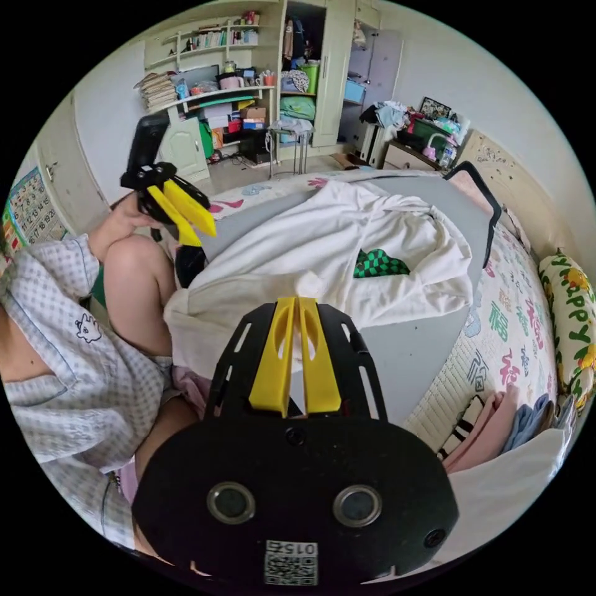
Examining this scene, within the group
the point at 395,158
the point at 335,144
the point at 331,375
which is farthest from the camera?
the point at 335,144

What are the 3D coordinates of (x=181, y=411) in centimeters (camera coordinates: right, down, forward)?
(-26.4, 25.0, 30.0)

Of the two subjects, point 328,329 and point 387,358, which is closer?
point 328,329

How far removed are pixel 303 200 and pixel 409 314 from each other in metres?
0.318

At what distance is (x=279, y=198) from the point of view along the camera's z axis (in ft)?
1.195

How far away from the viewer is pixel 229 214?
322mm

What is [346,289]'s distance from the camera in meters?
0.228

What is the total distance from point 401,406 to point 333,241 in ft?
0.873

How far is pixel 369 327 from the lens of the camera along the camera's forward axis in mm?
227

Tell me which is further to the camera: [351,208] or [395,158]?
[395,158]

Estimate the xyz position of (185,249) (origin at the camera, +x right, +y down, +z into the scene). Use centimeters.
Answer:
(-20.6, -9.3, 27.4)

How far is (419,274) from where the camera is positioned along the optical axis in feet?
0.793

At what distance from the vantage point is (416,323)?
0.230 metres

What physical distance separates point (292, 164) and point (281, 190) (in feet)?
6.183

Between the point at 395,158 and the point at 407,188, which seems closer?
the point at 407,188

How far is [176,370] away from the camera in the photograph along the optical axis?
15.49 inches

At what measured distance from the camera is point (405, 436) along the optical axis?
40 mm

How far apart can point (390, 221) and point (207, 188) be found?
1811 millimetres

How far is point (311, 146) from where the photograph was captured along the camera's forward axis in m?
1.736

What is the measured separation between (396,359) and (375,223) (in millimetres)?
282

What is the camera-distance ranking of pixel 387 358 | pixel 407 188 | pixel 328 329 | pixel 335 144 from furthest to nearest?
pixel 335 144, pixel 407 188, pixel 387 358, pixel 328 329

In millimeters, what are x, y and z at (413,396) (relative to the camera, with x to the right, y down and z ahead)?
(156, 128, 185)

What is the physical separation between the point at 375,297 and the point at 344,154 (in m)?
2.376
